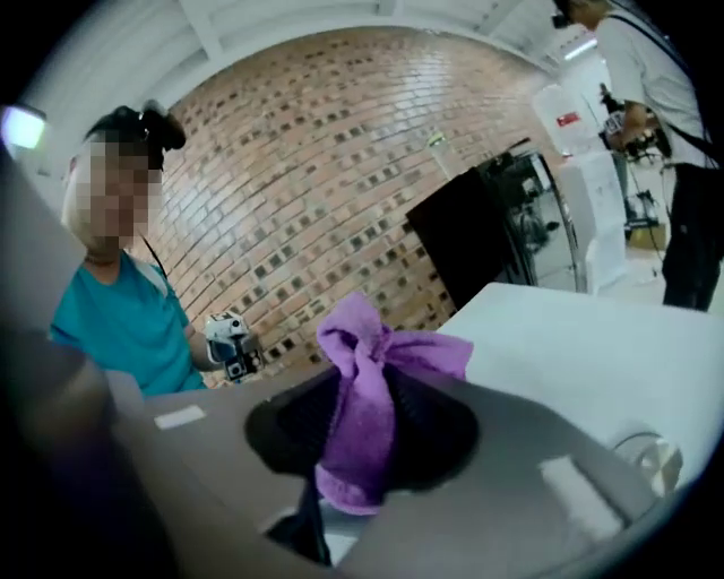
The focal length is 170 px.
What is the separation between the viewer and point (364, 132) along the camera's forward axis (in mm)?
606

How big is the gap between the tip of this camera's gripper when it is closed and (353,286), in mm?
576

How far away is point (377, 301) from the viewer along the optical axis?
0.704 m

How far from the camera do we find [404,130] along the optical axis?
2.073 feet

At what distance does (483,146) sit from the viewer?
2.353ft

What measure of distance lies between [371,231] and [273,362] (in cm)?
69.9

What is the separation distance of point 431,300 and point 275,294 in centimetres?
66.8

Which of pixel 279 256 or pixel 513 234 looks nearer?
pixel 513 234

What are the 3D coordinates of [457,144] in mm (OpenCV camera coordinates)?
(493, -741, 689)

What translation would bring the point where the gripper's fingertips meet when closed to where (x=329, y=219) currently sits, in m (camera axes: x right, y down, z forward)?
(-0.128, -0.301, 0.527)

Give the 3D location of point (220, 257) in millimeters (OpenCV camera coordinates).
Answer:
(-589, -108, 572)

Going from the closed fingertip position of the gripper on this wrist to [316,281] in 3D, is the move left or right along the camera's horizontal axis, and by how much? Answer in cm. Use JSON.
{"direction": "left", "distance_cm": 18.1}

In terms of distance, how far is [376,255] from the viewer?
2.233 feet

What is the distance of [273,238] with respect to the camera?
1.984 feet

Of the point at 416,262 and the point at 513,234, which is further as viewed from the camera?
the point at 416,262

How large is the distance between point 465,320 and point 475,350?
10.1 centimetres

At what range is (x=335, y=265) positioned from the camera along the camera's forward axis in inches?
25.92

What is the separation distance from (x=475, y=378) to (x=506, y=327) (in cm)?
12.8

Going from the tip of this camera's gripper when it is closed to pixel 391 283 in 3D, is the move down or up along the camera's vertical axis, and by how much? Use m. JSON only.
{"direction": "up", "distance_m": 0.055}

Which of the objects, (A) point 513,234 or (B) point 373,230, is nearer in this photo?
(A) point 513,234

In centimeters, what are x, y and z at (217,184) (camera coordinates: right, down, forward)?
(-61.9, -41.8, 52.8)

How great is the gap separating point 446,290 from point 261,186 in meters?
0.915

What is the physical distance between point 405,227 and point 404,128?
50.3 cm

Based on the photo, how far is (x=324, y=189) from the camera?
614 millimetres

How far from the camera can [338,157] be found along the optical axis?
0.606 metres
